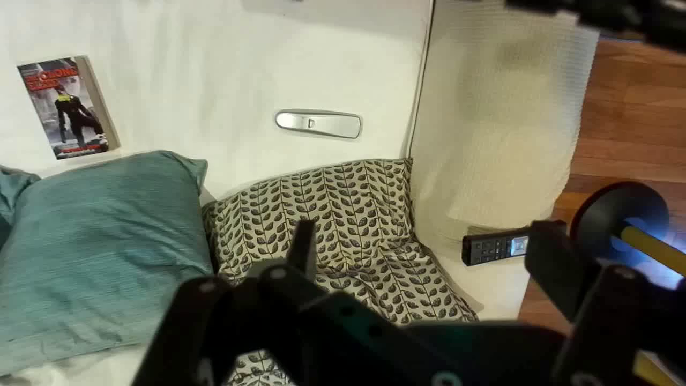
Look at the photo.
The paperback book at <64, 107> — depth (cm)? 73 cm.
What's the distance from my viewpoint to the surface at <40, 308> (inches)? 25 in.
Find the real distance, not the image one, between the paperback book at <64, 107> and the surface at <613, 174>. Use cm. 168 cm.
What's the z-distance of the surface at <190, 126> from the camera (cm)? 77 cm.
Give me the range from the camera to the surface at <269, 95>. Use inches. 30 in.
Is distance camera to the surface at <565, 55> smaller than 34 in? Yes.
